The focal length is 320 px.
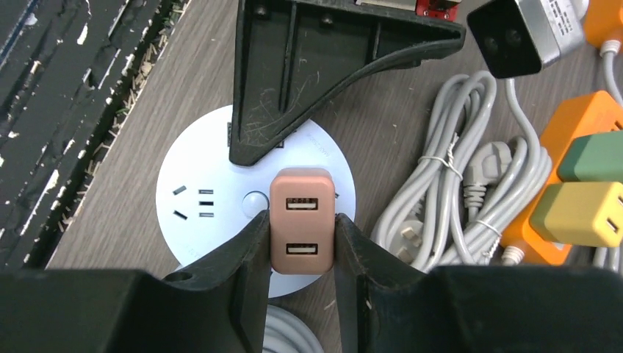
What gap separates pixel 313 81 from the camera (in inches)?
5.92

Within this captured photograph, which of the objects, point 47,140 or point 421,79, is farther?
point 421,79

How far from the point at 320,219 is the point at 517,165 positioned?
18.6 cm

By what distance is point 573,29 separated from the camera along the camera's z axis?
0.15m

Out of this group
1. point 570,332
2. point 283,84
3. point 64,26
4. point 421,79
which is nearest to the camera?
point 570,332

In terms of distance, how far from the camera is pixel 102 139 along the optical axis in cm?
19.6

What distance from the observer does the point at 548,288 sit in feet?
0.10

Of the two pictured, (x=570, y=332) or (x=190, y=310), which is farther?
(x=190, y=310)

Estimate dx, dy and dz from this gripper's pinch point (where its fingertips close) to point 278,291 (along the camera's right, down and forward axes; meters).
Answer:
(-0.014, 0.044, 0.029)

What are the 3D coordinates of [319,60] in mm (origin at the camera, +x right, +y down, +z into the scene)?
(5, -56, 148)

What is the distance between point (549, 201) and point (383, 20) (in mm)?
193

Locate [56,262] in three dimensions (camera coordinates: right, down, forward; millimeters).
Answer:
(-148, 49, 186)

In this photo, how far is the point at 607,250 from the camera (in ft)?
0.91

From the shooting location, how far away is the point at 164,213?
0.17m

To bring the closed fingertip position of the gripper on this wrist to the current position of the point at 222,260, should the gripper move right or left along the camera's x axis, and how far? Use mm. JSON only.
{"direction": "left", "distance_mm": 21}

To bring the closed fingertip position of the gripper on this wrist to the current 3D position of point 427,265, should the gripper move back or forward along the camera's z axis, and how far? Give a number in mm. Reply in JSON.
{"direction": "forward", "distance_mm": 54}

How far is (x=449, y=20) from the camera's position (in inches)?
5.36

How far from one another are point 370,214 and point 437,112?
9.2 cm

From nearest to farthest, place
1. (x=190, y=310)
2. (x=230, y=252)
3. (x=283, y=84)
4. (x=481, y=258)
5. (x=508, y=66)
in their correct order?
1. (x=190, y=310)
2. (x=230, y=252)
3. (x=283, y=84)
4. (x=508, y=66)
5. (x=481, y=258)

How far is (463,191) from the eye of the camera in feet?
0.84

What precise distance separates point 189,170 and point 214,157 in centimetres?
1.4

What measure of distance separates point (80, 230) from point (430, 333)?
21.3 centimetres

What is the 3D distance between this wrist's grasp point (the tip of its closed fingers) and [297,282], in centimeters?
4.8

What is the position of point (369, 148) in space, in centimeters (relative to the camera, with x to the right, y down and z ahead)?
(4.7, -2.4, 24.3)

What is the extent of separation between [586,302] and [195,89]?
0.22 meters

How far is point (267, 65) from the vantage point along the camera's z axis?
0.15 metres

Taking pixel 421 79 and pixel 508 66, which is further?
pixel 421 79
